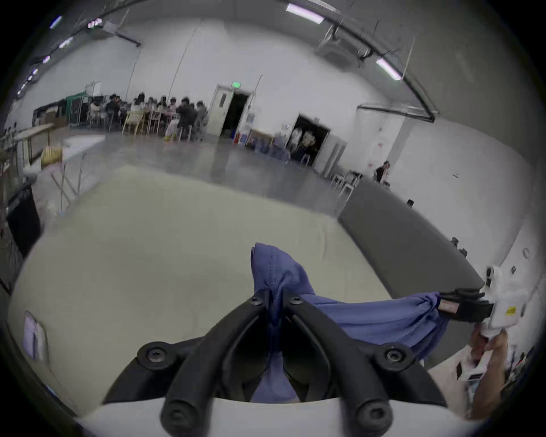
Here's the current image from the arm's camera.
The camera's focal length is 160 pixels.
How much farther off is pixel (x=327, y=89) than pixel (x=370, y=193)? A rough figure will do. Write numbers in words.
Three hundred ninety-six centimetres
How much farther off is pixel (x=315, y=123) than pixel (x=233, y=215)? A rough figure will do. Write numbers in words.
Five hundred twelve centimetres
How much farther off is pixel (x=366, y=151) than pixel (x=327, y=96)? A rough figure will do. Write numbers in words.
One hundred fifty-eight centimetres
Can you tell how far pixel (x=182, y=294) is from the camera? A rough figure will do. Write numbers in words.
Forty-five centimetres
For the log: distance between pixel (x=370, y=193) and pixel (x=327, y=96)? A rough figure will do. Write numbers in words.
Six hundred sixty-four centimetres
